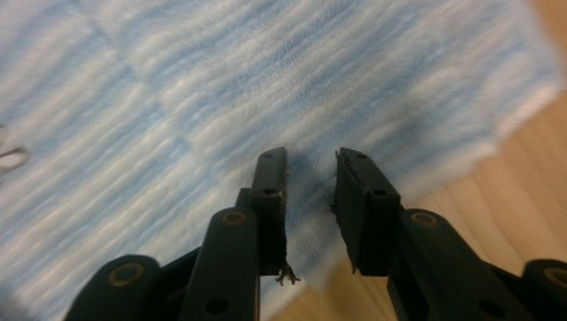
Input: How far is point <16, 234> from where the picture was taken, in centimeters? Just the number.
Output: 12.8
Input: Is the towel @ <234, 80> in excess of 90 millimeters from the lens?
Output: Yep
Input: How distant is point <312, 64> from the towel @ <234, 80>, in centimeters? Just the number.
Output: 3.5
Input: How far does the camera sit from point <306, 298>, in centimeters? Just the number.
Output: 13.2
